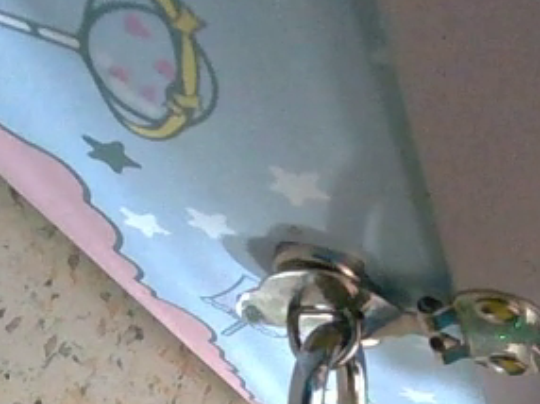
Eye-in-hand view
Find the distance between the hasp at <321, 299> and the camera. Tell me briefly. Depth: 8.6 cm.
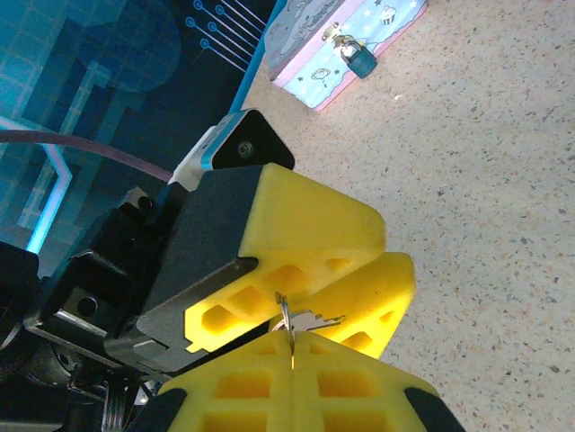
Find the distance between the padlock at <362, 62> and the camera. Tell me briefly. Depth: 38.7 cm.
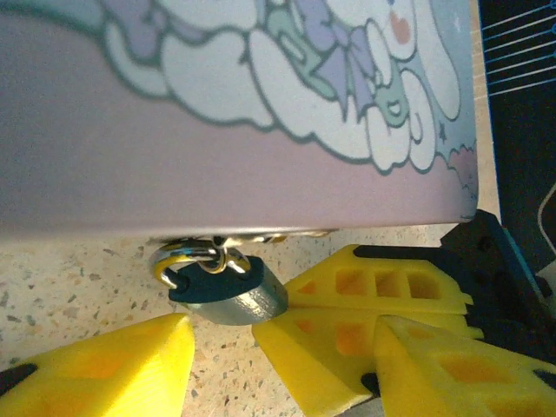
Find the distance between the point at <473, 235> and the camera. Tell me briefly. Depth: 13.4 cm.
